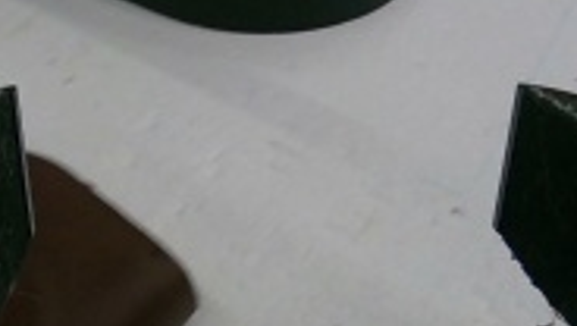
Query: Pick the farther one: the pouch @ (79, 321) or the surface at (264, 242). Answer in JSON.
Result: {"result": "surface at (264, 242)"}
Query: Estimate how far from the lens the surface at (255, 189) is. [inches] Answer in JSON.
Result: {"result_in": 8.7}
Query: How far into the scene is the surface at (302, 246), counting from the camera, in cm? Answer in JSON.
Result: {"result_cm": 20.6}
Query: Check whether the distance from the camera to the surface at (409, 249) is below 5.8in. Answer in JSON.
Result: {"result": false}
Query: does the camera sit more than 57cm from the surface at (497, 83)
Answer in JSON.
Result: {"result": false}
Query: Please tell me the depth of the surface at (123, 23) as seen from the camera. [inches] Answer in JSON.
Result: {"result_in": 11.1}
